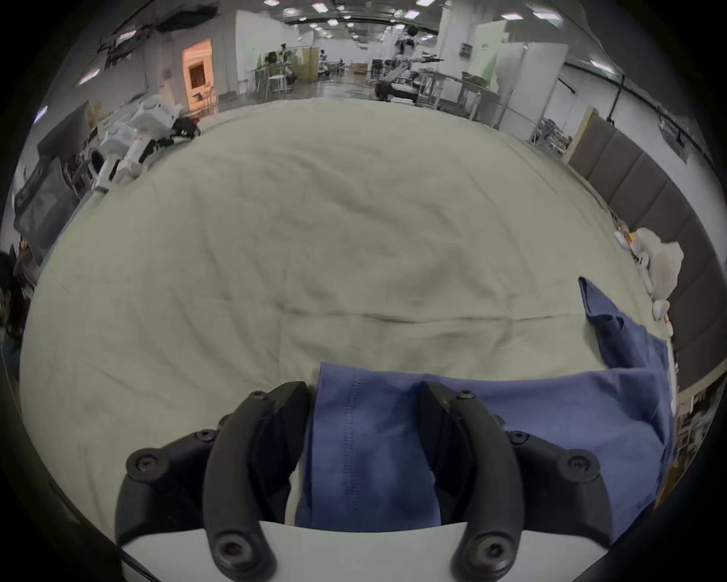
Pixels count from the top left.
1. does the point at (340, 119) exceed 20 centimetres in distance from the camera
yes
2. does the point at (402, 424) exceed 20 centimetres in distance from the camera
no
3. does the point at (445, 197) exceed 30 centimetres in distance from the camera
no
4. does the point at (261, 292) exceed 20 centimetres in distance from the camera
no
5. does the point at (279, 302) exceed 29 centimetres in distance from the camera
no
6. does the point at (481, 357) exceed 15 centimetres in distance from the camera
no
